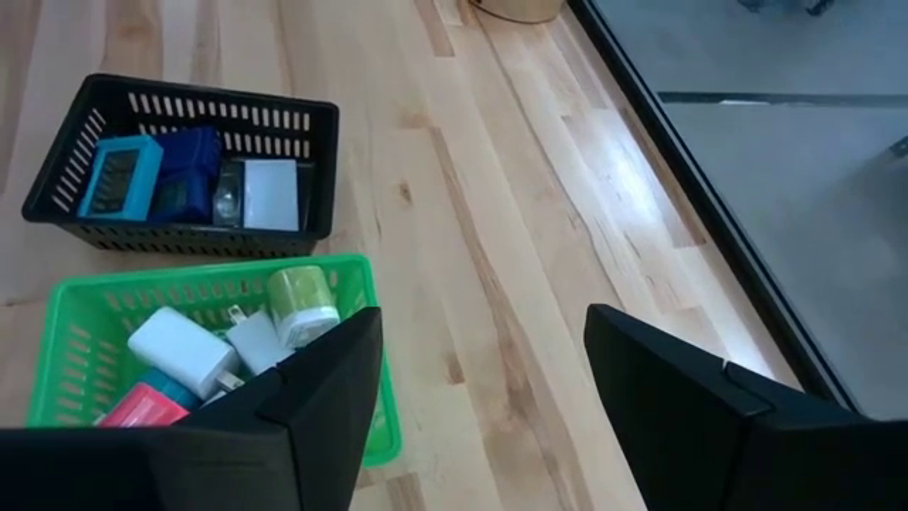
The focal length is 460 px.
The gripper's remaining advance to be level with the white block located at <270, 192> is two hundred seventeen millimetres.
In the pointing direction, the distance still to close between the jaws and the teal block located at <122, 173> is one hundred eighty-two millimetres.
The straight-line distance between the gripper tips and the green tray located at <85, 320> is two hundred thirty-one millimetres.
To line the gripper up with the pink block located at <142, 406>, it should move one hundred fifty-four millimetres to the left and eighty-five millimetres down.
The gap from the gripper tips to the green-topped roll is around one hundred fifty-seven millimetres.
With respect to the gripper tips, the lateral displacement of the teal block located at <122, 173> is two hundred twelve millimetres to the left.
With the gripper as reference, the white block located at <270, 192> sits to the left.
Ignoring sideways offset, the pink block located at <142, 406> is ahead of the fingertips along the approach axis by seventy-seven millimetres.
